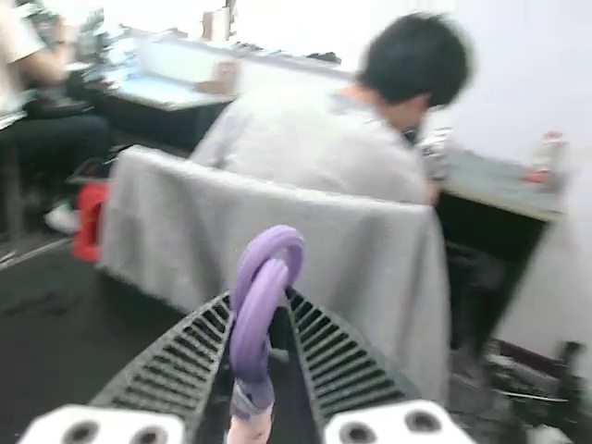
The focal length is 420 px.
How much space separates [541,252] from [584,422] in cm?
67.4

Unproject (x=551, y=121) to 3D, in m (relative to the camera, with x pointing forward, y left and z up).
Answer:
(1.762, -1.098, 0.401)

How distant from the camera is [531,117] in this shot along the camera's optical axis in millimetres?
1811

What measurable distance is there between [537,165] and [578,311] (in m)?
0.609

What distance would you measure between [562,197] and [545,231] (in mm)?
147

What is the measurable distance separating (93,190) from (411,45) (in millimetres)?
1534

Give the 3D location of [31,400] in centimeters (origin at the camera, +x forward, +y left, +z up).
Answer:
(50.4, 31.1, -22.1)

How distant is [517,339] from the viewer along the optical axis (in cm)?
181.0

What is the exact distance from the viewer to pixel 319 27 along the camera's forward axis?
2658mm

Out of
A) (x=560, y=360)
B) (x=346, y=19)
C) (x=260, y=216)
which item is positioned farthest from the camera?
(x=346, y=19)

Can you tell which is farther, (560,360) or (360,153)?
(560,360)

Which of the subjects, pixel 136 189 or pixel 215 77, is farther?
pixel 215 77

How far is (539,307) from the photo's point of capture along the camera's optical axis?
172.9 centimetres

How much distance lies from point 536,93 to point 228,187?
1.695m

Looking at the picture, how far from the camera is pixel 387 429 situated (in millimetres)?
76

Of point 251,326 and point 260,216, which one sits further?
point 260,216

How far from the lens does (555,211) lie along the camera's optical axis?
151.2 cm

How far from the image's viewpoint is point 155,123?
109.91 inches

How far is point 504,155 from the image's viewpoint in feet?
6.283

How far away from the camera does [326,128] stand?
76.4cm

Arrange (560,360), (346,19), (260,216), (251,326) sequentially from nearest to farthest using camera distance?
(251,326) < (260,216) < (560,360) < (346,19)

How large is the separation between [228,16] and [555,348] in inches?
109.74

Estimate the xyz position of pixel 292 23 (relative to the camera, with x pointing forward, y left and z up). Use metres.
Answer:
(2.770, -0.020, 1.276)
